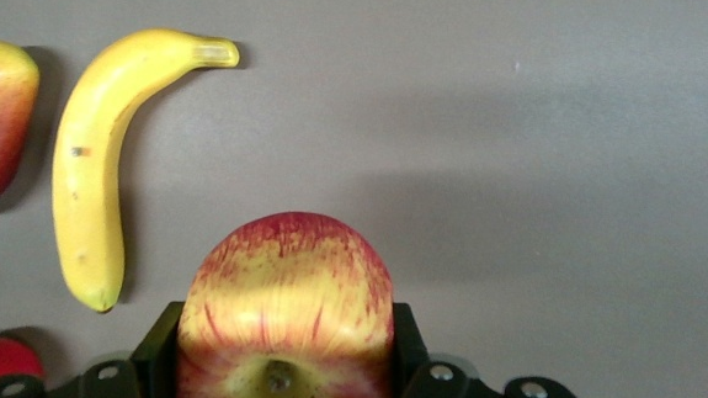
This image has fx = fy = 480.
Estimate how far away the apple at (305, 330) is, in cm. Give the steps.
Actual size ≈ 5.9 cm
Endpoints: (179, 330), (393, 330)
Size in pixels = 393 − 179 = 214 px
Depth = focal length × actual size / size in pixels = 480 × 5.9 / 214 = 13.2 cm
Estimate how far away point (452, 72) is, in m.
0.303
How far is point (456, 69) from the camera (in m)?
0.302
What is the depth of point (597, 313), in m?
0.311
